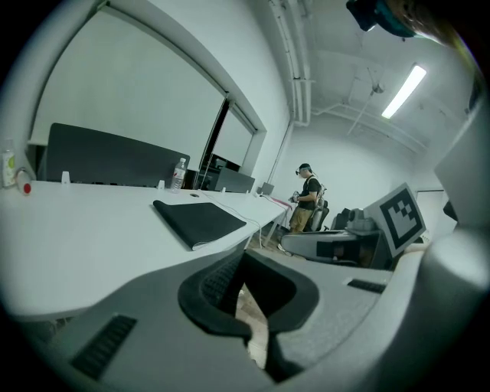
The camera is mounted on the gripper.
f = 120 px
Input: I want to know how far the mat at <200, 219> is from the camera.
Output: 0.49 meters
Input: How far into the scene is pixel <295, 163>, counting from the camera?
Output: 2.89 meters
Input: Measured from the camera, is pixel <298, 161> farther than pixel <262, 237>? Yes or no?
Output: Yes
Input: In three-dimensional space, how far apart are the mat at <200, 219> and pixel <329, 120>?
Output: 3.92 meters
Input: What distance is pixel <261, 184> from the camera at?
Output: 2.38 meters
